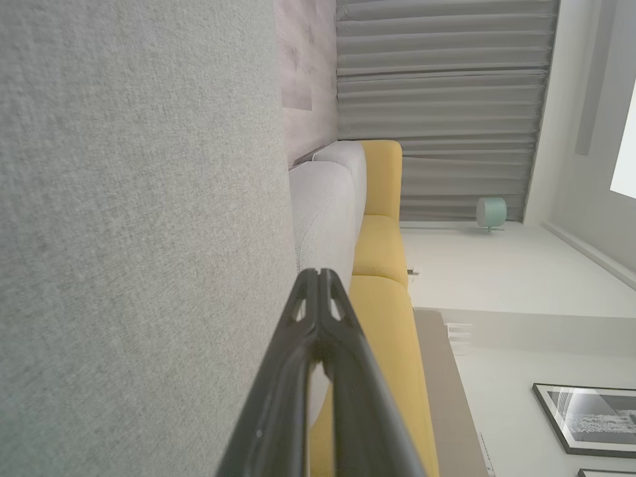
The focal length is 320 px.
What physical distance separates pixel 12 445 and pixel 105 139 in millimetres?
116

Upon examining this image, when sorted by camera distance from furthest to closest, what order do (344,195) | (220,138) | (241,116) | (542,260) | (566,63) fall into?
(566,63), (542,260), (344,195), (241,116), (220,138)

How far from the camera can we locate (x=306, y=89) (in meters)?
2.099

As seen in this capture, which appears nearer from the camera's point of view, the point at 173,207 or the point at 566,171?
the point at 173,207

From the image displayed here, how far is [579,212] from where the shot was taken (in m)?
2.980

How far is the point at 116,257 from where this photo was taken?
0.449ft

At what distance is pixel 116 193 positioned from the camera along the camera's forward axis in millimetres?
138

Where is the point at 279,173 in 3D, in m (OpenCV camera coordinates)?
(-0.042, -0.071, 0.358)

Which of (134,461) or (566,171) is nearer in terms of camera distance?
(134,461)

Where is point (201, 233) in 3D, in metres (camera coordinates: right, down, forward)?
(-0.071, -0.003, 0.197)

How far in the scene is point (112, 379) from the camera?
0.135m

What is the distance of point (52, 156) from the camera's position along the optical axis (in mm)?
111

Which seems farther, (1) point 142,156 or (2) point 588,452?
(2) point 588,452

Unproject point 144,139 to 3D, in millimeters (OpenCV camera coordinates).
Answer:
(-82, -47, 153)

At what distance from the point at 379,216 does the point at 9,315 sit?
2.870 meters

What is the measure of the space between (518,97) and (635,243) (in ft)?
5.793

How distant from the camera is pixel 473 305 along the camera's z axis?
6.683ft

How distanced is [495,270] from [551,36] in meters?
2.386

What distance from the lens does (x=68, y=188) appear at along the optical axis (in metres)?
0.117

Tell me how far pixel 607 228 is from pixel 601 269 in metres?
0.426

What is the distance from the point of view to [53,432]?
0.363ft

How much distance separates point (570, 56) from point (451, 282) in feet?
8.157

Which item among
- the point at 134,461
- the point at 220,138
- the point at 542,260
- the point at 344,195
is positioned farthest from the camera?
the point at 542,260
